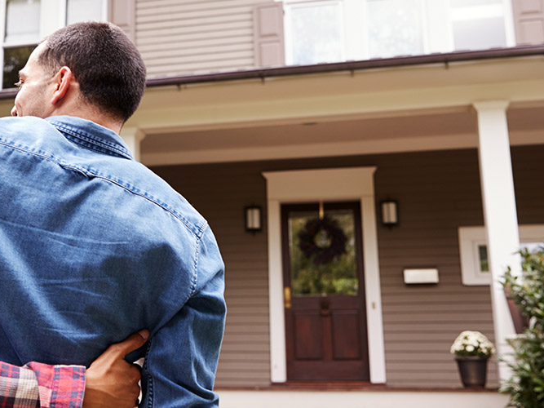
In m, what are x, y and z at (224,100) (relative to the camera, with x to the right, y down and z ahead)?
(-0.43, -0.92, 6.83)

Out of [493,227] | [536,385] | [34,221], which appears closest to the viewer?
[34,221]

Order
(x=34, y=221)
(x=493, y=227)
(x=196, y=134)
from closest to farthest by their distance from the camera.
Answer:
1. (x=34, y=221)
2. (x=493, y=227)
3. (x=196, y=134)

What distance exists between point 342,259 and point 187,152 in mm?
2151

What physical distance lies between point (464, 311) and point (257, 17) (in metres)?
3.78

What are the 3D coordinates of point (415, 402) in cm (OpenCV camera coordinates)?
(113, 160, 642)

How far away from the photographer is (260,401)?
670 cm

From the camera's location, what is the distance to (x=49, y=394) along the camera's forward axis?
0.98 metres

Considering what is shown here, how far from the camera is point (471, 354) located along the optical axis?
674cm

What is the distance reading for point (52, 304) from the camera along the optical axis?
1010 millimetres

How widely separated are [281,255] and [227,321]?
0.96 meters

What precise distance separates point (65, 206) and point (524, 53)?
221 inches

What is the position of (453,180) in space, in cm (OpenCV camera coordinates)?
(192, -25, 864)

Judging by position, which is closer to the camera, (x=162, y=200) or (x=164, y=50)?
(x=162, y=200)

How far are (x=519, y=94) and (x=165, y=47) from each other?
3.75 meters

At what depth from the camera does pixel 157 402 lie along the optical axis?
3.44 feet

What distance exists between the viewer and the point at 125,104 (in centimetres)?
136

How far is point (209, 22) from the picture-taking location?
331 inches

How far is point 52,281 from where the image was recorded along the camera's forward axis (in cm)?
102

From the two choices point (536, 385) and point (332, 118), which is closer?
point (536, 385)

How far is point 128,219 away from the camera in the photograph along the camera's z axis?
3.45ft

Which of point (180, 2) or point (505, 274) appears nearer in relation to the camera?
point (505, 274)

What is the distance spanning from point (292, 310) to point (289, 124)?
7.11ft
